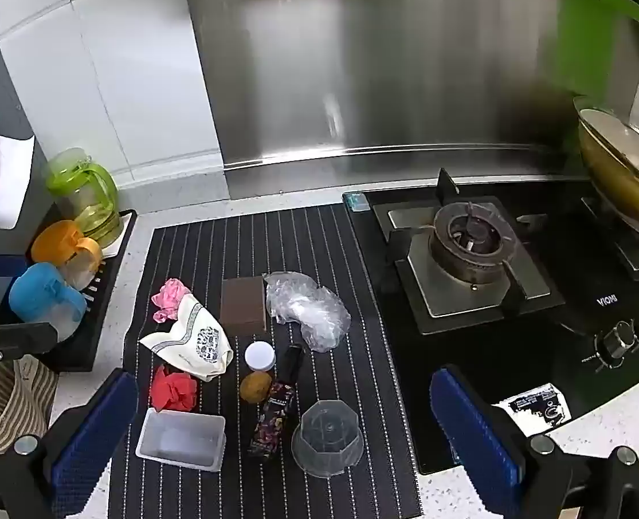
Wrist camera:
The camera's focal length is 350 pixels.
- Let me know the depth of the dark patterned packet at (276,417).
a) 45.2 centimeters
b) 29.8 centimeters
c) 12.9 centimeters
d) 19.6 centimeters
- b
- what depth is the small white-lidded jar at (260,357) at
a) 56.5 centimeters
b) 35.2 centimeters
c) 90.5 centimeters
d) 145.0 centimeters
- b
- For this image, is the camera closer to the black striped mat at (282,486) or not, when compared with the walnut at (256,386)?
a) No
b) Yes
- b
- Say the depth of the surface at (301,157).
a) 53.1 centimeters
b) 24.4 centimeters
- a
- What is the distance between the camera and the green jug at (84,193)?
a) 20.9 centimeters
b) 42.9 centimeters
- b
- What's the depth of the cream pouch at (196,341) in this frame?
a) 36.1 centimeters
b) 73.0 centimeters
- a
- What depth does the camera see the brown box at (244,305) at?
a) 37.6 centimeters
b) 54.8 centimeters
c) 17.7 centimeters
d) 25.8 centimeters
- a
